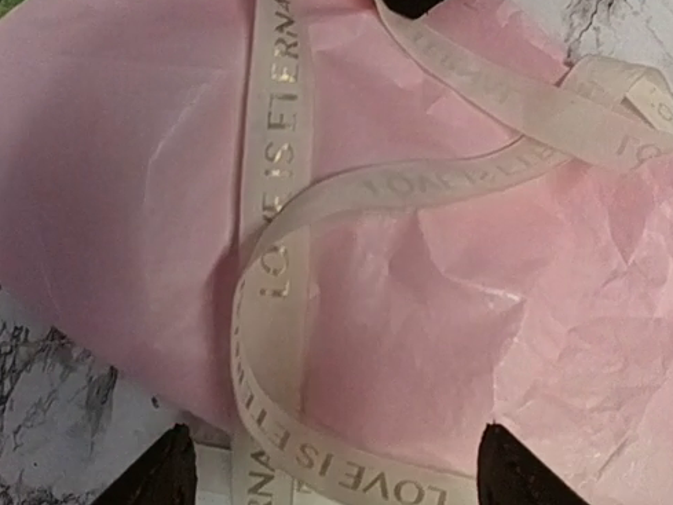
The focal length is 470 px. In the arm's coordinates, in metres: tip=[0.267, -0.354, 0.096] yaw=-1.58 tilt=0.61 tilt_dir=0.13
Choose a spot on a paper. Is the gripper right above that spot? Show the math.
Paper: pixel (88, 147)
Where the gripper would land: (351, 399)
Offset right in the picture: about -0.083 m
Offset up in the picture: about 0.082 m
Picture right, in the arm's axes = (cos(yaw), sin(yaw)) = (cos(-1.58), sin(-1.58)) = (-0.009, -1.000)
Picture up, in the arm's axes = (-sin(yaw), cos(yaw)) = (1.000, -0.009)
Move = offset right * picture right + offset up * picture up = -0.083 * (-0.009, -1.000) + 0.082 * (1.000, -0.009) = (0.083, 0.082) m
Goal = tip + move = (0.267, -0.354) + (0.083, 0.082) = (0.350, -0.272) m
Distance to move = sqrt(0.083^2 + 0.082^2) = 0.117 m
Lined up (within 0.02 m)? 0.117 >= 0.02, so no
